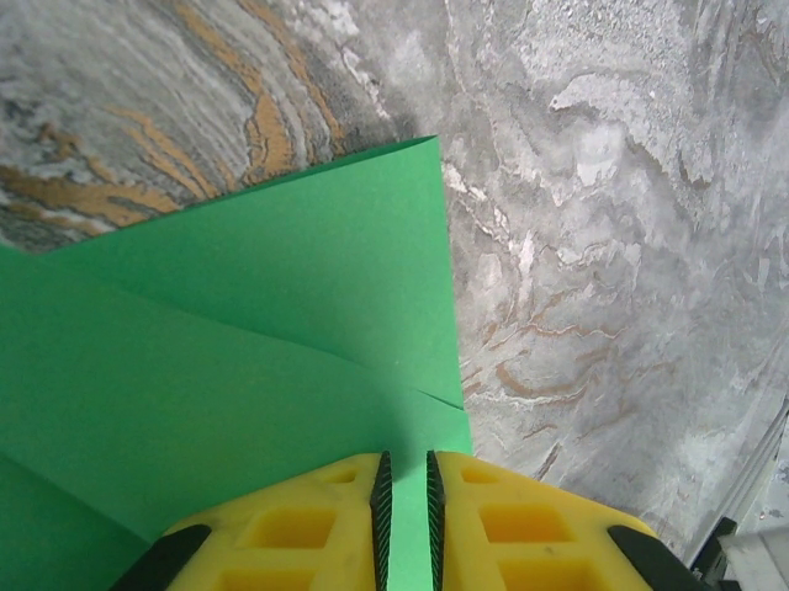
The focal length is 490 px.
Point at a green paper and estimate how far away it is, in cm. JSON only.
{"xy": [154, 411], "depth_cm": 5.9}
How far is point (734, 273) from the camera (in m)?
0.24
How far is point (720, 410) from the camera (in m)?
0.30
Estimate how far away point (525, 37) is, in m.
0.09
